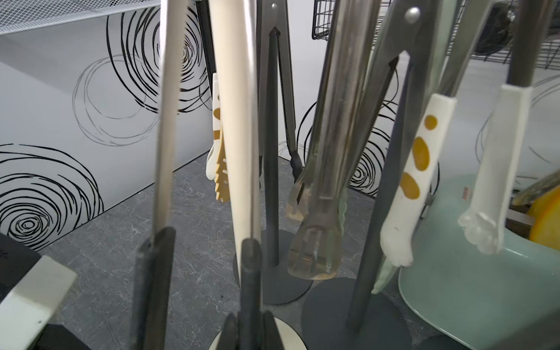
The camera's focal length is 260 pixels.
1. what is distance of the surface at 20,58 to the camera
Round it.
Roughly 40 centimeters.
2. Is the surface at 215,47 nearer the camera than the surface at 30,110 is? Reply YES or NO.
YES.
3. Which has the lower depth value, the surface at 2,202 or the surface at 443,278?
The surface at 443,278.
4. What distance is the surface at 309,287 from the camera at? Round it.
Roughly 41 centimeters.
